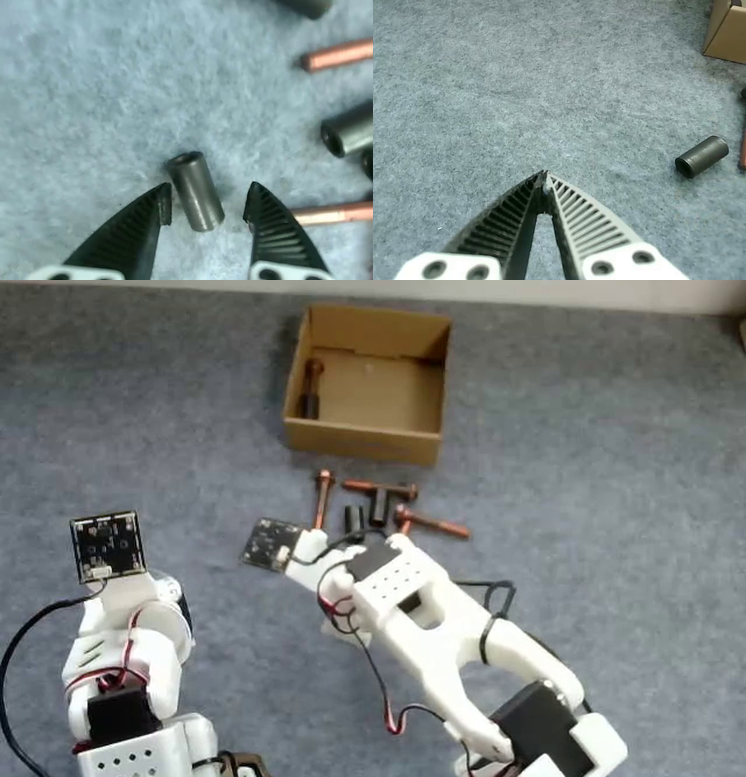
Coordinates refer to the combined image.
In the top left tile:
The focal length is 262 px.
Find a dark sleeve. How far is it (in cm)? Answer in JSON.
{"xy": [195, 189], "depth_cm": 11.8}
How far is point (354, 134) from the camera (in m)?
0.118
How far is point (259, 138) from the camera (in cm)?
12.9
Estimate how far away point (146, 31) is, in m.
0.112
